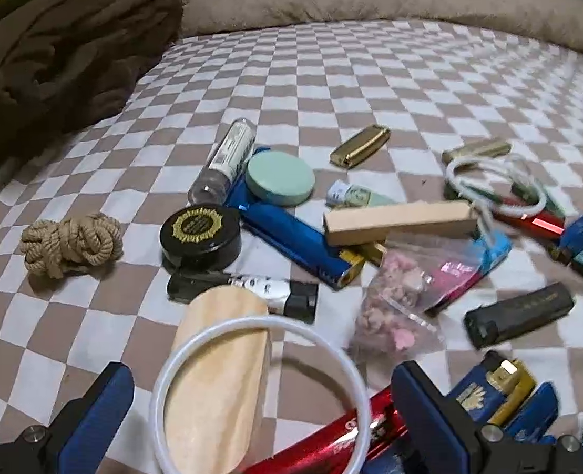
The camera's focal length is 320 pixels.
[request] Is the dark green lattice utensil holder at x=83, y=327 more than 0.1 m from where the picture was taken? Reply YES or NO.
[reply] Not visible.
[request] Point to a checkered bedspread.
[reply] x=368, y=88
